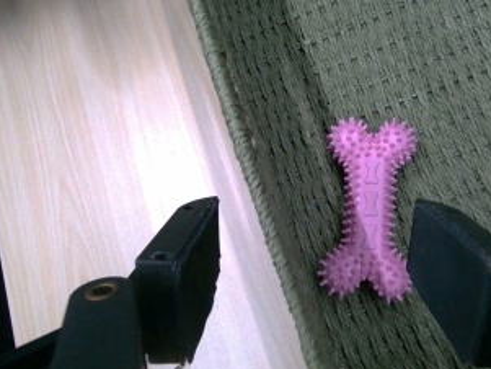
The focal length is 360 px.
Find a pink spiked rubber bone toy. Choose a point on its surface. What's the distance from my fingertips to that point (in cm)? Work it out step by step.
Where the fingertips would meet: pixel (308, 216), depth ~ 11.2 cm
Pink spiked rubber bone toy: pixel (371, 211), depth ~ 22.1 cm
Ahead = object depth - fingertip depth = 22.1 - 11.2 = 10.9 cm
Right of the fingertips ~ 4.8 cm
Down from the fingertips ~ 0.3 cm
Straight-line distance = sqrt(ahead**2 + right**2 + down**2) = sqrt(10.9**2 + 4.8**2 + 0.3**2) = 11.9 cm
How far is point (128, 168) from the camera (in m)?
0.29
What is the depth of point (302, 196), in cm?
25.9
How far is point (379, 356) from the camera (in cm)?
23.2
